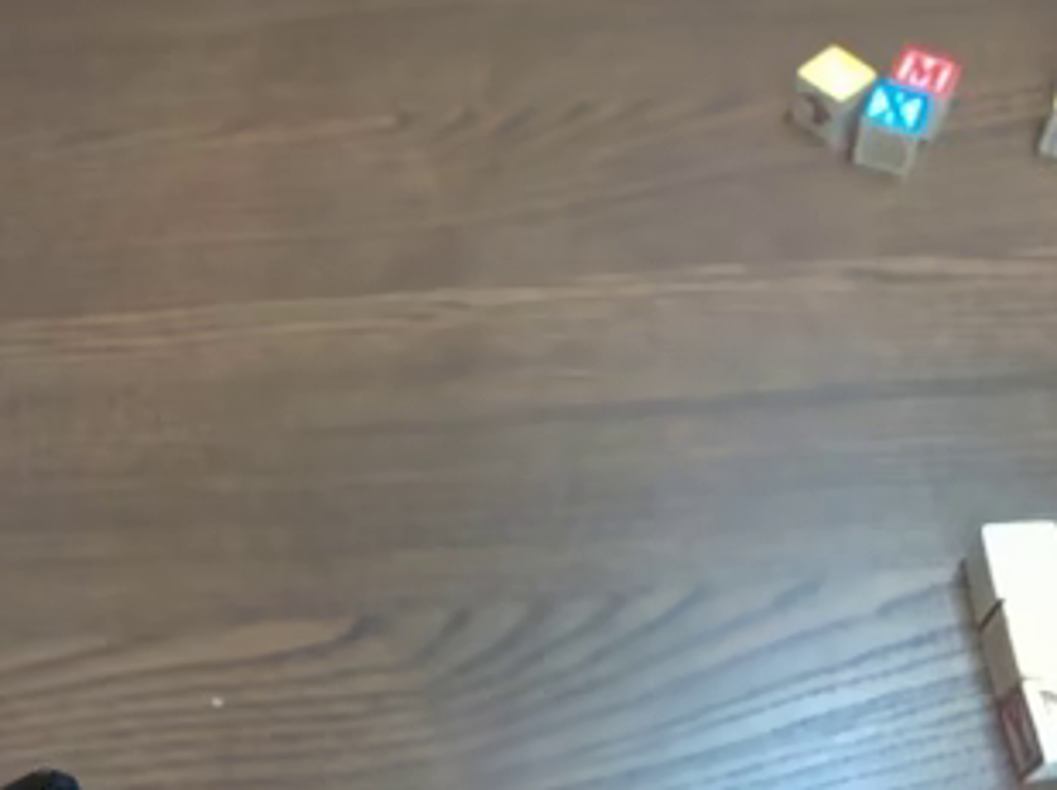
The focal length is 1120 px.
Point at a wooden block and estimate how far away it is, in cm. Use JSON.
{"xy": [832, 76], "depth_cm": 55.4}
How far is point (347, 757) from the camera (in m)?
0.404
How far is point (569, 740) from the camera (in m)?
0.410
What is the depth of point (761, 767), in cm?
40.7
